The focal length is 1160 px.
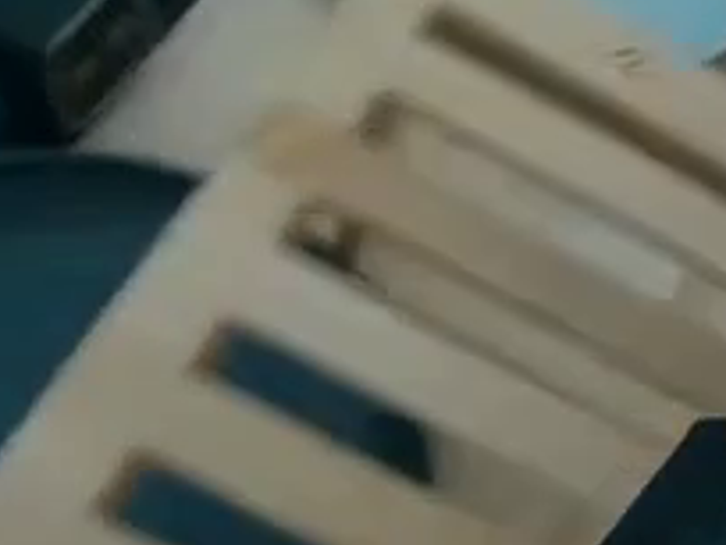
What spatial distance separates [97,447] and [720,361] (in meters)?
0.110

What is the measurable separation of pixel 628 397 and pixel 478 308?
0.106 ft

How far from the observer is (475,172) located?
9.05 inches

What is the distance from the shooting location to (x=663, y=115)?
23.4 cm

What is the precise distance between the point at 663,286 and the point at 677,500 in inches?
5.76

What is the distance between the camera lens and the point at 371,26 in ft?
0.766

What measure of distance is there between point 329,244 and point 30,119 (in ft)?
0.592

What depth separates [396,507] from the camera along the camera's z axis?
200mm

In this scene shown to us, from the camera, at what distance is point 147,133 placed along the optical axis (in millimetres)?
397

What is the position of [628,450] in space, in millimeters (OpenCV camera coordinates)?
(48, 33, 207)

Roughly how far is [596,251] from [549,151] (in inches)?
0.86

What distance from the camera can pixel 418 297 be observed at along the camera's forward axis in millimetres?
219

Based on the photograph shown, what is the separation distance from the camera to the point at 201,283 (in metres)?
0.211

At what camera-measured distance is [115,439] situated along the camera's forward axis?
7.86 inches

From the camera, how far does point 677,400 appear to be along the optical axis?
0.211 metres

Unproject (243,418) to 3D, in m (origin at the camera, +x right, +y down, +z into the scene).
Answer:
(-0.018, 0.024, 0.204)

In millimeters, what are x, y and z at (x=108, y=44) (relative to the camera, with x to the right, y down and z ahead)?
(-73, -68, 375)

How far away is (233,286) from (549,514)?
67 mm
